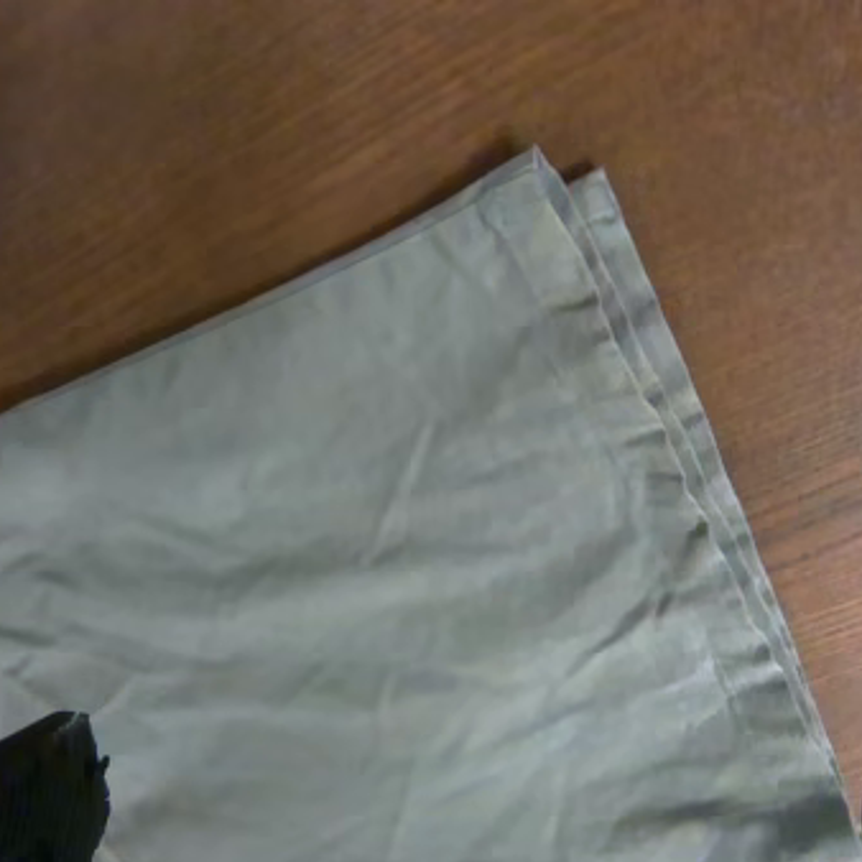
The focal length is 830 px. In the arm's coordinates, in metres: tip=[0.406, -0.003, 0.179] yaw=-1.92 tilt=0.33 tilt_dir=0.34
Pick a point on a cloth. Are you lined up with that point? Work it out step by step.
Cloth: at (348, 547)
Going straight down, the gripper lands at: (608, 466)
Gap right in the image ≈ -0.093 m
Gap up in the image ≈ -0.034 m
Image right, in the arm's axes = (cos(yaw), sin(yaw)) = (cos(-1.92), sin(-1.92)) = (-0.342, -0.940)
Image up, in the arm's axes = (-sin(yaw), cos(yaw)) = (0.940, -0.342)
Move = gap right × image right + gap up × image up = -0.093 × (-0.342, -0.940) + (-0.034) × (0.940, -0.342) = (0.000, 0.099) m
Target = tip + move = (0.406, -0.003) + (0.000, 0.099) = (0.406, 0.096) m
Length of the move = √(0.000² + 0.099²) = 0.099 m
Lined up (within 0.02 m)? 0.099 ≥ 0.02, so no
